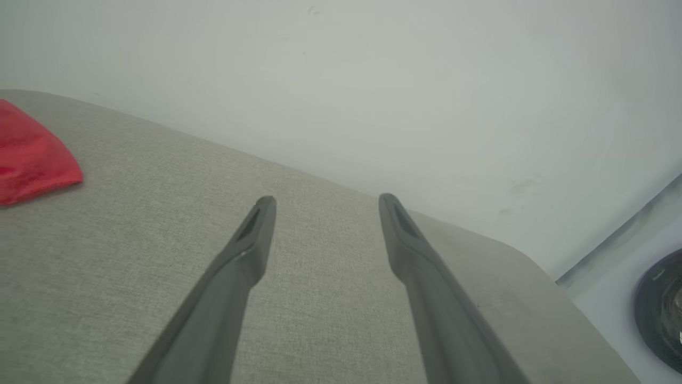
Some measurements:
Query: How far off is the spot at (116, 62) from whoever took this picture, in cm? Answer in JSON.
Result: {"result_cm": 50.6}
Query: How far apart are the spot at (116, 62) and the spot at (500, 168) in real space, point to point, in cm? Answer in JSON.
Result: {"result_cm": 95.9}
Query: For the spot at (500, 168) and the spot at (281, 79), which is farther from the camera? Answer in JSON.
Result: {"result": "spot at (500, 168)"}
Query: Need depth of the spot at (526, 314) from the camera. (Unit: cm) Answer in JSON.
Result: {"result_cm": 39.0}
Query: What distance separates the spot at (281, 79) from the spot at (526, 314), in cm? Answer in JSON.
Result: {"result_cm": 61.6}
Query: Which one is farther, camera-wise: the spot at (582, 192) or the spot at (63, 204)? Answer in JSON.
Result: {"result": "spot at (582, 192)"}
